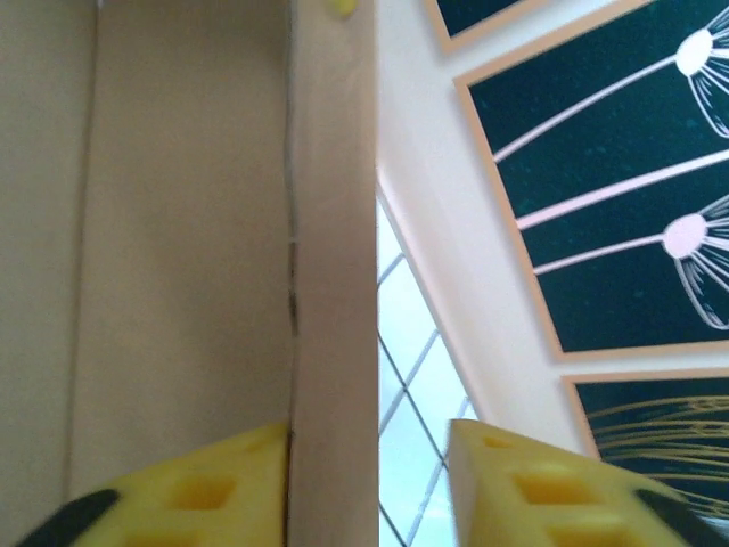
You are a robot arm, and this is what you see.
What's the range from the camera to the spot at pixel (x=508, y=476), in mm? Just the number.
67
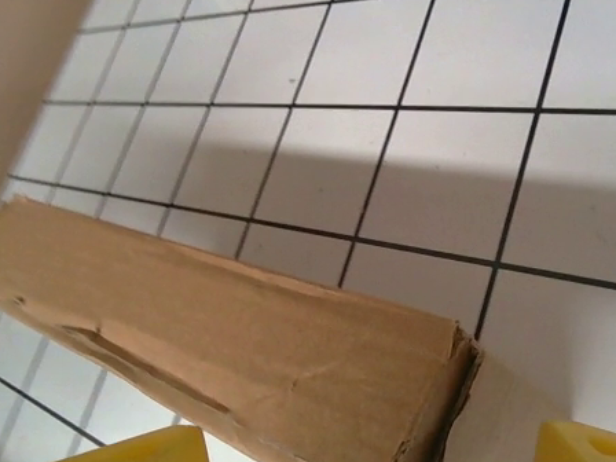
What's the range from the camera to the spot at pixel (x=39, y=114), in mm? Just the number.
700
